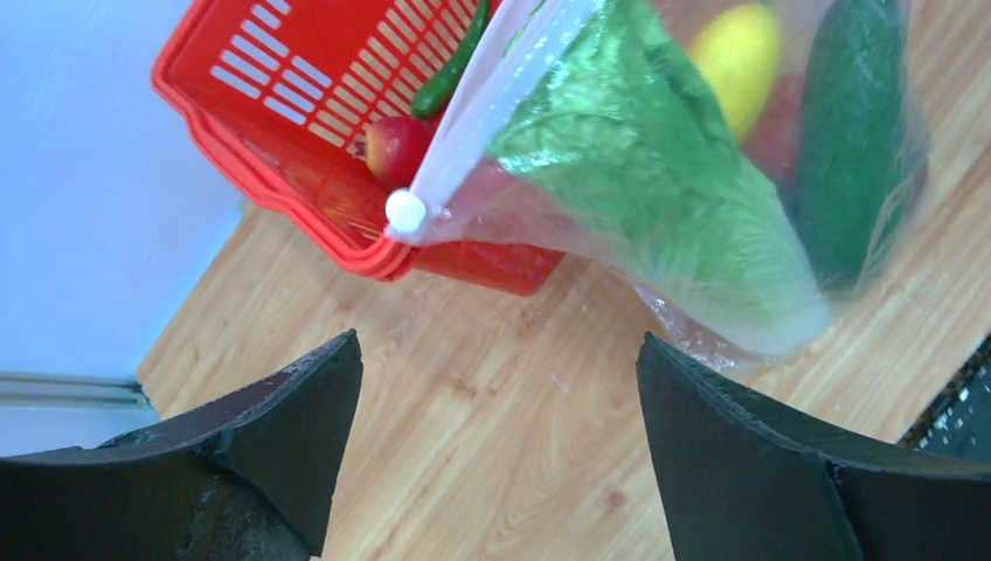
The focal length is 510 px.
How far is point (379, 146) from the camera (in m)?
0.507
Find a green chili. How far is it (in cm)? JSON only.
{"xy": [435, 92], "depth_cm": 54.9}
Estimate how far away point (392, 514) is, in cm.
48.4
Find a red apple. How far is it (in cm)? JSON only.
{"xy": [397, 134], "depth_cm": 50.7}
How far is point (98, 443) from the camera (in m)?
0.631
